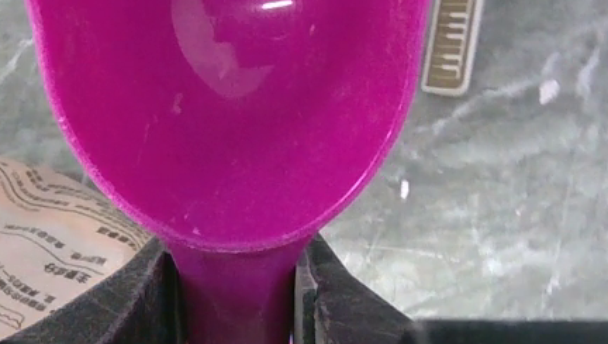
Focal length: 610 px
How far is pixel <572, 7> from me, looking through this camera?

approximately 27.0cm

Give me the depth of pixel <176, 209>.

approximately 10.4cm

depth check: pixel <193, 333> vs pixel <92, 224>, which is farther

pixel <92, 224>

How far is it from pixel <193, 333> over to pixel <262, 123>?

approximately 5.0cm

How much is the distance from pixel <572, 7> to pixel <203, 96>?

approximately 22.1cm

